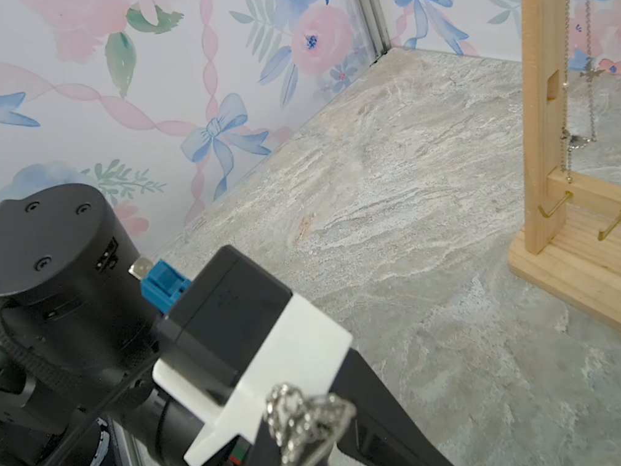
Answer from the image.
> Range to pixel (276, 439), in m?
It's about 0.085 metres away.
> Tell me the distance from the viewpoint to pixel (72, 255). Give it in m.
0.156 metres, roughly.
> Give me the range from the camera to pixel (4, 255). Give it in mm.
It's about 162 millimetres away.
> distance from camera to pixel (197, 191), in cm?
That's 77.5 centimetres.
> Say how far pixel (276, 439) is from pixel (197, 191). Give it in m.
They're about 0.730 metres apart.
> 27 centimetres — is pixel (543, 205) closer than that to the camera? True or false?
false
